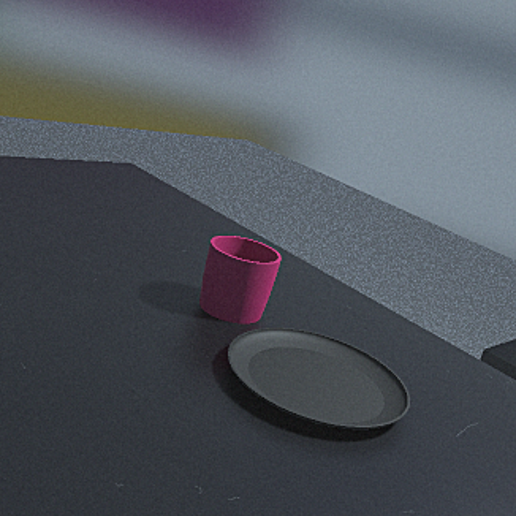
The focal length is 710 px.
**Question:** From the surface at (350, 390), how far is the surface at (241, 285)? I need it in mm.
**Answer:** 122 mm

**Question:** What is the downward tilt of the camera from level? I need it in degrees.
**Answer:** 18 deg

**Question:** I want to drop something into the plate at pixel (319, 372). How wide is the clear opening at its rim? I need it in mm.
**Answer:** 133 mm

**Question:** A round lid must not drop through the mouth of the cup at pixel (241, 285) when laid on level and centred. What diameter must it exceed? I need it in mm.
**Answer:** 55 mm

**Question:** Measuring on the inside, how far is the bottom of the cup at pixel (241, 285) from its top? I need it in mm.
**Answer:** 51 mm

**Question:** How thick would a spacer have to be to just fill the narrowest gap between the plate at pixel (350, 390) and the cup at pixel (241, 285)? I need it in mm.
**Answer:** 27 mm

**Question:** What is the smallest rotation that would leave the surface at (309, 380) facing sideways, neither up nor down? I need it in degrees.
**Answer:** 90 deg

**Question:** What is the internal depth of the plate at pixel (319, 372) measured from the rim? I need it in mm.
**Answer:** 8 mm

